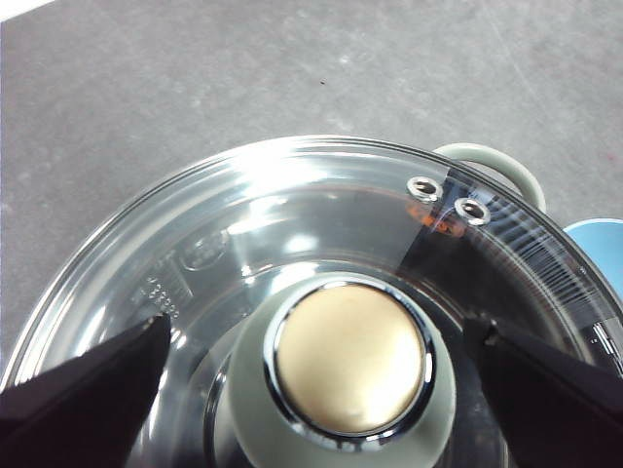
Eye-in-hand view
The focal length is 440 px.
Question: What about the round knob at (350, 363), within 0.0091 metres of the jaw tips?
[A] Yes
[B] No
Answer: [B] No

